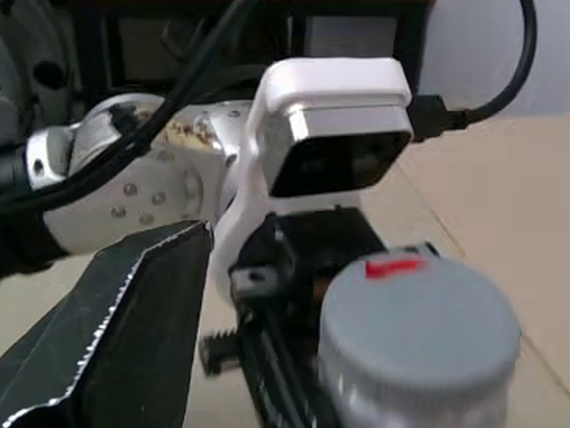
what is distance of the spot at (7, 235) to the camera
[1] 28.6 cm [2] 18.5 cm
1
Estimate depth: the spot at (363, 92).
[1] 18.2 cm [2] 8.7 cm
1
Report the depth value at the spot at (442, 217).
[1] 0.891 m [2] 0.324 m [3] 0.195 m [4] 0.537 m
4
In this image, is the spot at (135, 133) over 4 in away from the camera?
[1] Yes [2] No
1
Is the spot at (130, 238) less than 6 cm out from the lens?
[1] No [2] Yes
1
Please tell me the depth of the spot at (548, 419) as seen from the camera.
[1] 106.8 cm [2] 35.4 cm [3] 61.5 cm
2
